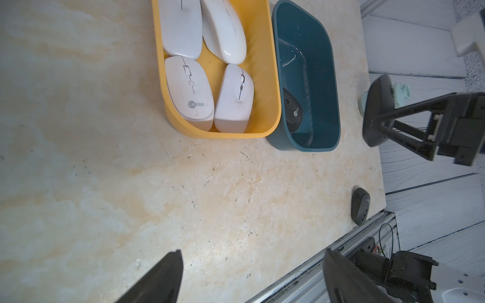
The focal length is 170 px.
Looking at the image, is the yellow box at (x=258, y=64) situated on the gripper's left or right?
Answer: Hmm, right.
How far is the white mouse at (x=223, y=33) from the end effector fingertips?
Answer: It's 27.1 centimeters.
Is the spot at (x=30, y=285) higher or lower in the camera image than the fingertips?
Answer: The spot at (x=30, y=285) is lower in the camera image.
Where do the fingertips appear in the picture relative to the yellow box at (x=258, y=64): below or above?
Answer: In the picture, the fingertips are below the yellow box at (x=258, y=64).
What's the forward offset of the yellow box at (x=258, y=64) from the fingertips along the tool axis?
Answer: Something like 25.1 centimeters.
